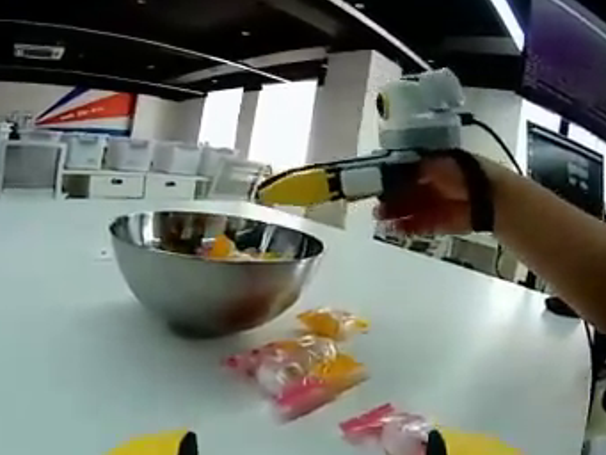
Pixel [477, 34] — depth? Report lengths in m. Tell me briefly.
Depth: 3.43 meters.
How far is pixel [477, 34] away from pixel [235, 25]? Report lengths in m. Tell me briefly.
They're about 2.92 meters apart.
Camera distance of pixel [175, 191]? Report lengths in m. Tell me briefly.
Somewhere near 2.57 meters.
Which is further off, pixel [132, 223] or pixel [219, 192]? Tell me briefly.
Pixel [219, 192].
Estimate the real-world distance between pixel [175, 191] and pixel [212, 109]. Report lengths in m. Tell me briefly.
Approximately 4.04 meters.
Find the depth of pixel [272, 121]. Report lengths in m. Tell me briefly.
Maybe 5.58 meters.
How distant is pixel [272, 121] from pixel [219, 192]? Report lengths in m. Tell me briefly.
roughly 3.09 meters
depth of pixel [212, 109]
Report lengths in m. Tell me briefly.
The camera is 6.14 meters from pixel [212, 109].
